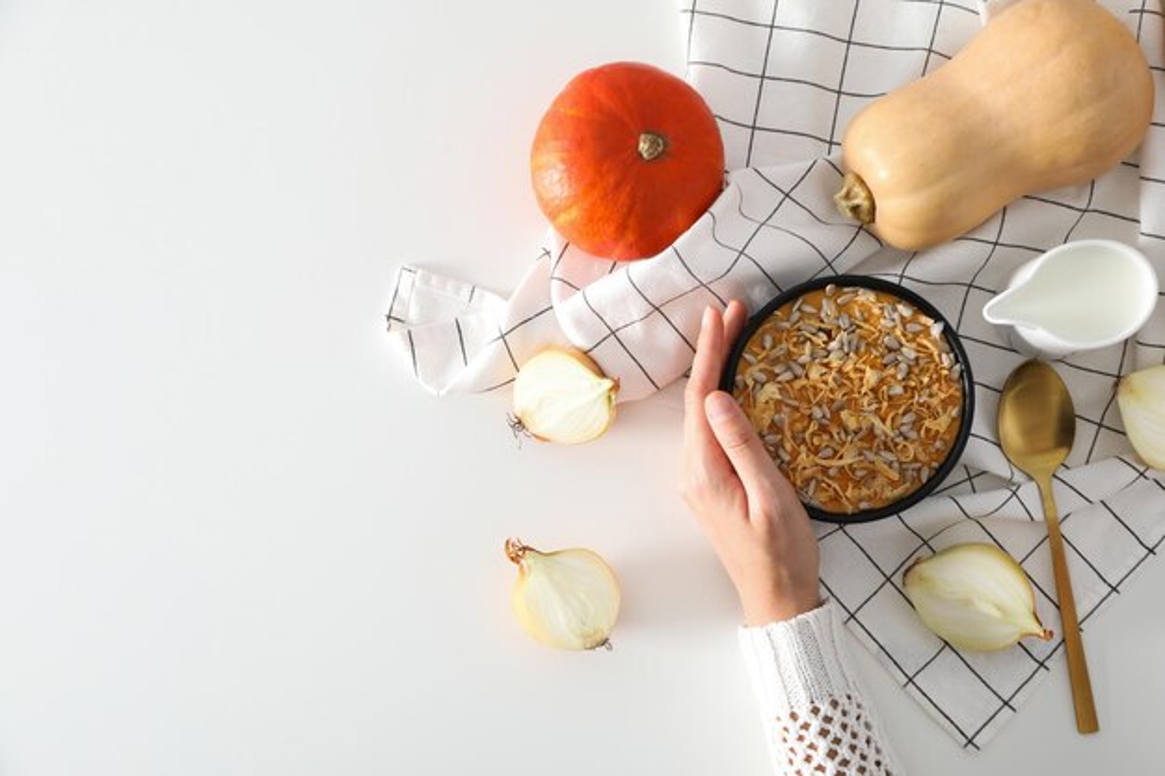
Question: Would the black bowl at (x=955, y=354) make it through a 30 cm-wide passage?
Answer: yes

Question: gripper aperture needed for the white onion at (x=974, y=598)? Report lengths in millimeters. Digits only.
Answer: 59

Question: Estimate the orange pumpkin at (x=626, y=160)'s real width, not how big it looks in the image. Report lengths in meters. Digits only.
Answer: 0.103

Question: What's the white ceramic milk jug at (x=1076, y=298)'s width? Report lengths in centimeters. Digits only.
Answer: 5.7

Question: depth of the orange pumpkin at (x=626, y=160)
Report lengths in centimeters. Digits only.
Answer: 88.1

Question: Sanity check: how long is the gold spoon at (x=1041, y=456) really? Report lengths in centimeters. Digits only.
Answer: 20.7

